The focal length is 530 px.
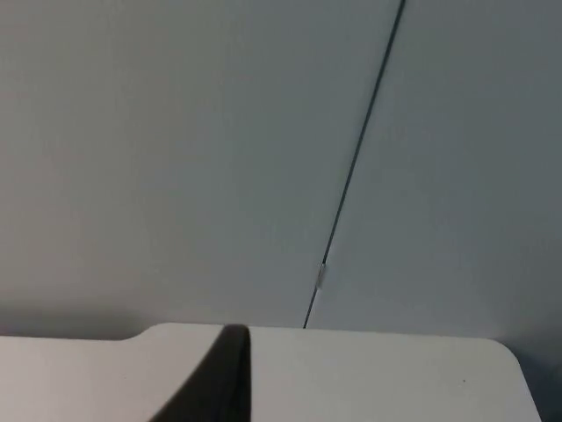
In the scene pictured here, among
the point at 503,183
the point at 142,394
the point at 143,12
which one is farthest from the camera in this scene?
the point at 142,394

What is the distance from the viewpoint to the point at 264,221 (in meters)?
0.59

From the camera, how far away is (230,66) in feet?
1.48

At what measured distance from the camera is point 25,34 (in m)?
0.43

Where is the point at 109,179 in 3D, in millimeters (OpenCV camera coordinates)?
(-170, -47, 537)

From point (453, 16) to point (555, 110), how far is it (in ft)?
0.48

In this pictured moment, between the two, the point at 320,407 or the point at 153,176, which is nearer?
the point at 153,176

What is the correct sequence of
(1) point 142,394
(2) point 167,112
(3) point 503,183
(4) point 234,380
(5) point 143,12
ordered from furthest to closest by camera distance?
(1) point 142,394, (3) point 503,183, (2) point 167,112, (5) point 143,12, (4) point 234,380

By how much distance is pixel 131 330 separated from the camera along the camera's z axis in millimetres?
727

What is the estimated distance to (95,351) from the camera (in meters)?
0.67

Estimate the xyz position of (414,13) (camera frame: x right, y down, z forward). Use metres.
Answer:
(0.106, -0.168, 0.425)

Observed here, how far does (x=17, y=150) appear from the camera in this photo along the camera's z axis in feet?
1.67

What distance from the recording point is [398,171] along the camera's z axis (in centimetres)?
54.1

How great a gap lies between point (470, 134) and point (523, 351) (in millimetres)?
437

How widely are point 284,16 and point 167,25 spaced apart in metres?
0.09

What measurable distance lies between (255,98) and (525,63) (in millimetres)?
232

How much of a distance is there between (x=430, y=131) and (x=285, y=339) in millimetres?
355

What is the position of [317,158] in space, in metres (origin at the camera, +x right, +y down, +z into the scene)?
(0.037, -0.067, 0.525)

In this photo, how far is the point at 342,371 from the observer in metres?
0.70

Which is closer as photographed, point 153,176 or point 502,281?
point 153,176

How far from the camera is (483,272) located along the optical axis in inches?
26.04

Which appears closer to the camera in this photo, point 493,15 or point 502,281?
point 493,15

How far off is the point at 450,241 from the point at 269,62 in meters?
0.31
